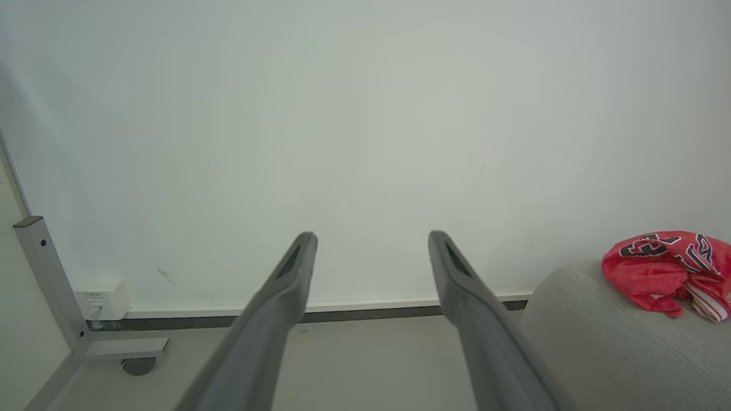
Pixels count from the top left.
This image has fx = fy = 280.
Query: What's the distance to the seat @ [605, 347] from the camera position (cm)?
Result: ~46.3 cm
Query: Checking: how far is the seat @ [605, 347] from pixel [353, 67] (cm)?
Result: ~70.0 cm
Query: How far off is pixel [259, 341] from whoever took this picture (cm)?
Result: ~6.6 cm
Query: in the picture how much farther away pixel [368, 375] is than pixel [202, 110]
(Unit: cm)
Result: ~12.6 cm
